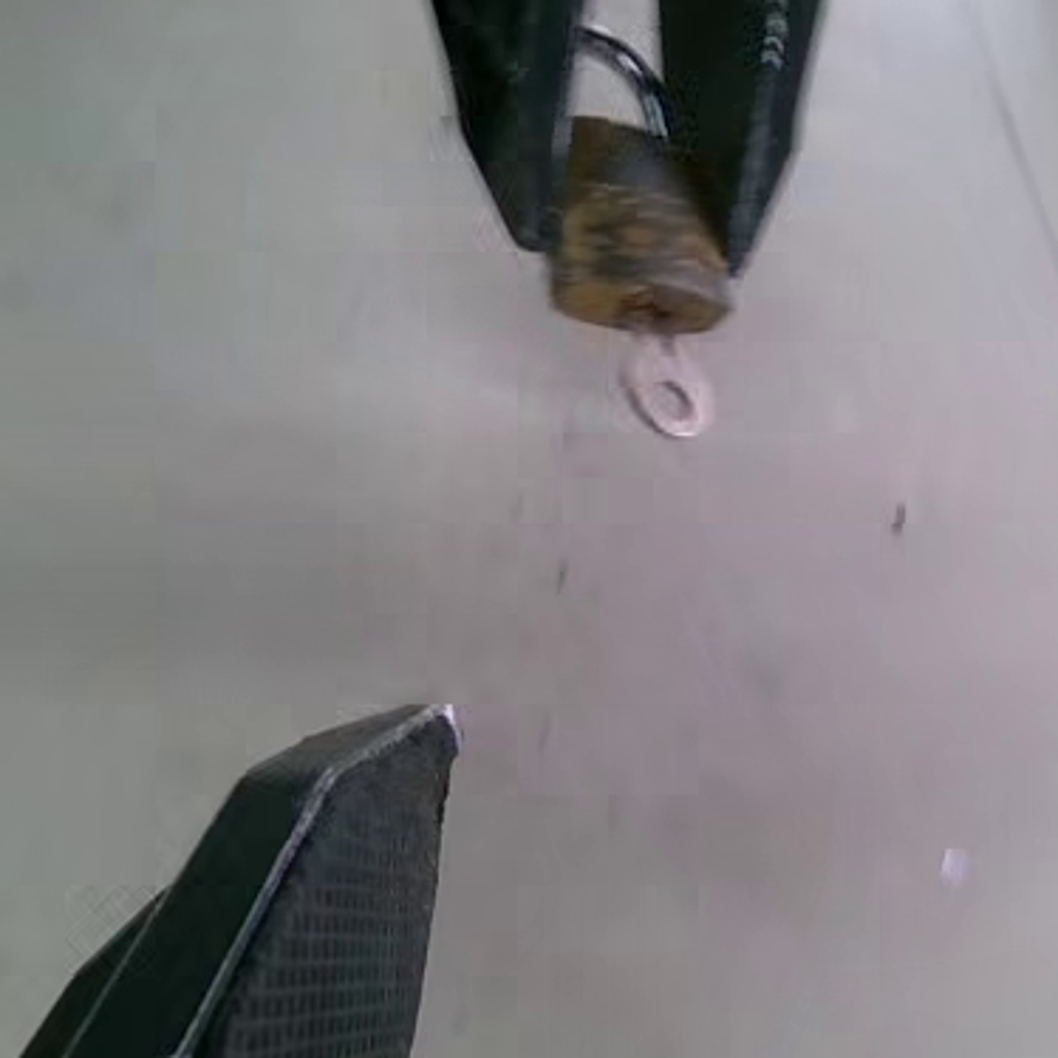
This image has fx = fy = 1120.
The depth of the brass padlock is 5 inches.
